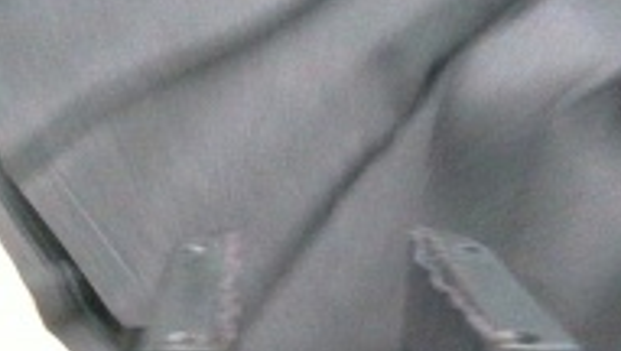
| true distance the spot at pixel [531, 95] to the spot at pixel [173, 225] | 10.4 centimetres |
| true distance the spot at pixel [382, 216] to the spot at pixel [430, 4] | 6.8 centimetres |
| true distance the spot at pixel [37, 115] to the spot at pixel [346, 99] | 9.1 centimetres |
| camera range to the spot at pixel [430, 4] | 22.1 centimetres |
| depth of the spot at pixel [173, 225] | 19.7 centimetres |
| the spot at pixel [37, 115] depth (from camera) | 20.6 centimetres |
